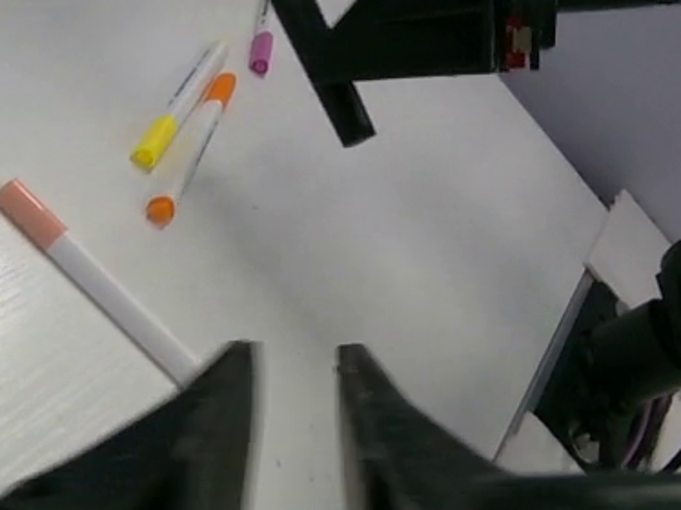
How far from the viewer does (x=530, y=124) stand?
2.296 ft

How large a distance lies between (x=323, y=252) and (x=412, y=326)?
7.0cm

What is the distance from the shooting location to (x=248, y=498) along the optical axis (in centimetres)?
29.1

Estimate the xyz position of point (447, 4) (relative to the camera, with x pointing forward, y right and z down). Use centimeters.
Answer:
(27.8, 4.1, -9.6)

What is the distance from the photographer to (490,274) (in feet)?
1.661

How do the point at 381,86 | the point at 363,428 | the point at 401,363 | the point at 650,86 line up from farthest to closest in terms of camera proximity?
the point at 650,86, the point at 381,86, the point at 401,363, the point at 363,428

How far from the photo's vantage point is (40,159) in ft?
1.022

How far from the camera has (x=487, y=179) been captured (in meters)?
0.578

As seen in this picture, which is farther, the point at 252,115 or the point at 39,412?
the point at 252,115

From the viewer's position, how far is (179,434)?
0.093m

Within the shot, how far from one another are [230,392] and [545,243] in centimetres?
50.2

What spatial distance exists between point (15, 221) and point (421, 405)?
22.6cm

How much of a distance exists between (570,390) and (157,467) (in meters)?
0.443

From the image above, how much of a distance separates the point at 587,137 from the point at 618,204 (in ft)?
0.263

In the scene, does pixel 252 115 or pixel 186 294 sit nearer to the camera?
pixel 186 294

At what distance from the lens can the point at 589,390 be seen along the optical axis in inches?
19.47

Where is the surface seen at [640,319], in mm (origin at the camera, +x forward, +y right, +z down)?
(484, 202, 44)

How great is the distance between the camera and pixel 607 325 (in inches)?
20.03

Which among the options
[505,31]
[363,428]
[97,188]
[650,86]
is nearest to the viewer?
[363,428]

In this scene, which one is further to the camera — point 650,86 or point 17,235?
point 650,86

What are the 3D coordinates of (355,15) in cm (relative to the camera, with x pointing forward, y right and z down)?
(29.4, 0.6, -9.8)

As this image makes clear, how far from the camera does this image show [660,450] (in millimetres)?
535

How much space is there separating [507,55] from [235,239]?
161 millimetres
